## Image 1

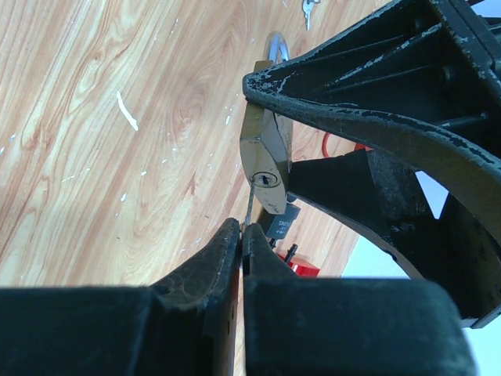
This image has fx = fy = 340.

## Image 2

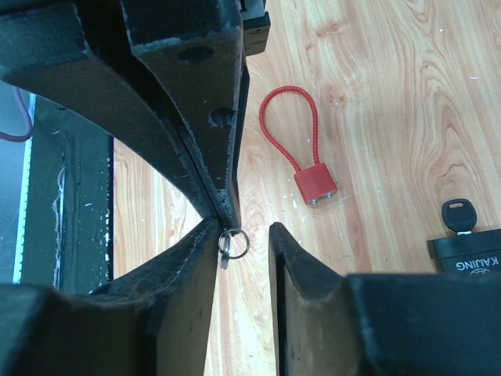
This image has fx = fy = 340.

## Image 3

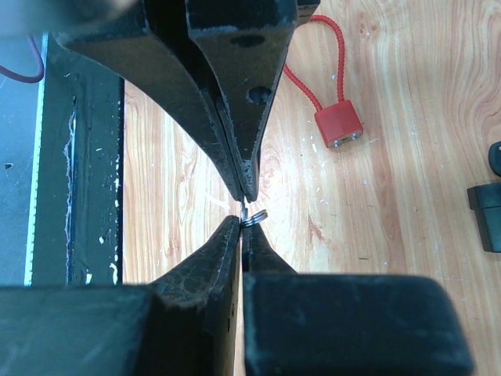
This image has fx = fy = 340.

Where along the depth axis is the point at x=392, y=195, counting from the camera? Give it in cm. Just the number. 27.8
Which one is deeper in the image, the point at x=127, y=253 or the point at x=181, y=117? point at x=127, y=253
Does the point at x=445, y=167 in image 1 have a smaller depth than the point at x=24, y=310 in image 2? no
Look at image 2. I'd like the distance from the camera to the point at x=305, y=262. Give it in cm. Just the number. 9.4
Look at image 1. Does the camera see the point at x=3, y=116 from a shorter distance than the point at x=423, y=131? no
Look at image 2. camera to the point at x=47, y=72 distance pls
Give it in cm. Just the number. 6.8
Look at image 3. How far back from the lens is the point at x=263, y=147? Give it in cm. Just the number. 32.4
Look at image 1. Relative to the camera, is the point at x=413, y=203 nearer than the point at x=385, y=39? no
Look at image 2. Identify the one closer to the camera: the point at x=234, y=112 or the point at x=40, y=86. point at x=40, y=86
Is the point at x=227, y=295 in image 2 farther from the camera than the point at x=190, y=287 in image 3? yes
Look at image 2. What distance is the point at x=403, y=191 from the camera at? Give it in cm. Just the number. 32.0
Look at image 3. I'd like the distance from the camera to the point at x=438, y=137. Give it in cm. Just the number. 27.3
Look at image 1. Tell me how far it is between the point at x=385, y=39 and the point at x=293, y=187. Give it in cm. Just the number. 9.0
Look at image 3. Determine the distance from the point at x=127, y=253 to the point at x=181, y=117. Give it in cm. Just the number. 27.9
